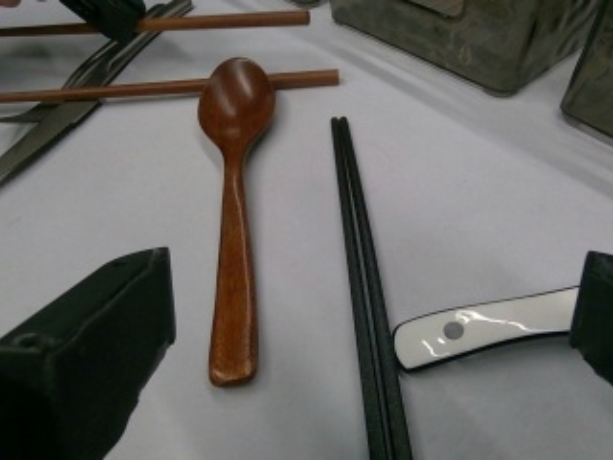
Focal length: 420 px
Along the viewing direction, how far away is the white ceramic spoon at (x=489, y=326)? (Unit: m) 0.126 m.
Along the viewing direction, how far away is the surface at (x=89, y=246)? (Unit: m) 0.189 m.
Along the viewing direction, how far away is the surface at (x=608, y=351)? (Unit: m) 0.072 m.
